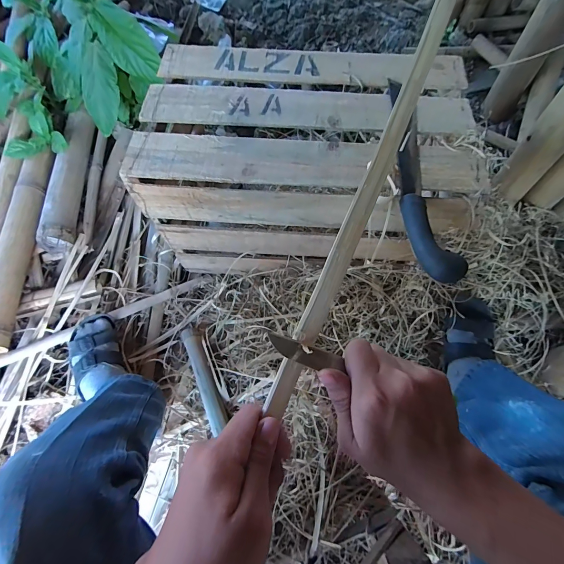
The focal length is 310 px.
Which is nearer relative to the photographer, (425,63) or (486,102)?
(425,63)

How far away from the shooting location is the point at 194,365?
2.337 feet

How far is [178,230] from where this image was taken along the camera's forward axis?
628 millimetres

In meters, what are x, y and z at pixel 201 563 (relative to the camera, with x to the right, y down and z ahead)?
(-0.043, 0.149, 0.162)

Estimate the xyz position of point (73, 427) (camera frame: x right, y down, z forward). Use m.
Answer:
(-0.246, 0.172, 0.362)

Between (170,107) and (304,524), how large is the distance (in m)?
0.81

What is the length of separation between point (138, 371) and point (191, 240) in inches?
13.46

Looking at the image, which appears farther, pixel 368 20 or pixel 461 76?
pixel 368 20

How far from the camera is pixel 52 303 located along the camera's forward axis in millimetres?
727

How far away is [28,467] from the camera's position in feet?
0.91

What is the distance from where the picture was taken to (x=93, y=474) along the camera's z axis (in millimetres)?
297

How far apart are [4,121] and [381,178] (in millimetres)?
1139

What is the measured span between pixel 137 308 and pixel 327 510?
0.61m

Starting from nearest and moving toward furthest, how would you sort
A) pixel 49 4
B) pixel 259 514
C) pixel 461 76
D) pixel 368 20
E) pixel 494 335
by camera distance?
pixel 259 514
pixel 461 76
pixel 494 335
pixel 49 4
pixel 368 20

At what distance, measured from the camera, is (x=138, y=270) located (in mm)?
824

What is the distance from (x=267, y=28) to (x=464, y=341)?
137.2 centimetres

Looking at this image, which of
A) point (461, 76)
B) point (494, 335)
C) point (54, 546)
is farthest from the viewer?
point (494, 335)

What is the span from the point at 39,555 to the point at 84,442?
105mm

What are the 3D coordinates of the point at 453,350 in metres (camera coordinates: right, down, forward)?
(0.352, 0.141, 0.630)

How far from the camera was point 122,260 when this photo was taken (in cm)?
83.5

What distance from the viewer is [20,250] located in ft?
2.35

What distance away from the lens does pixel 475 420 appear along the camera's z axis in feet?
1.57

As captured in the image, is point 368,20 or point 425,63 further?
point 368,20
